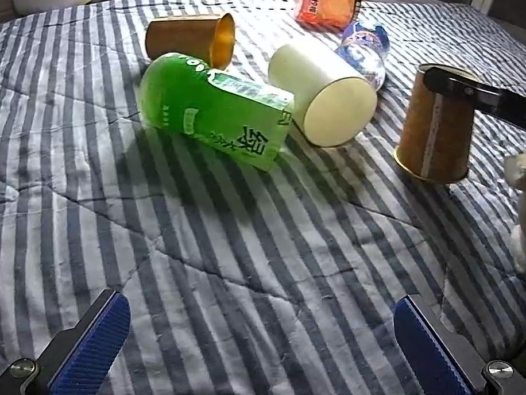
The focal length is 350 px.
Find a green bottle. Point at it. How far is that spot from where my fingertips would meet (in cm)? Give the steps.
Where the fingertips would meet: pixel (261, 285), depth ≈ 13.1 cm
Green bottle: pixel (239, 116), depth ≈ 25.6 cm
Ahead = object depth - fingertip depth = 25.6 - 13.1 = 12.5 cm
Right of the fingertips ≈ -1.6 cm
Down from the fingertips ≈ -9.1 cm
Total distance = √(ahead² + right² + down²) = √(12.5² + (-1.6)² + (-9.1)²) = 15.5 cm
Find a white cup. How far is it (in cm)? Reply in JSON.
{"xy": [335, 103], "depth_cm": 28.9}
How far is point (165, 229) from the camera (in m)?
0.237
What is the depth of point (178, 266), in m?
0.220
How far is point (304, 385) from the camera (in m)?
0.182
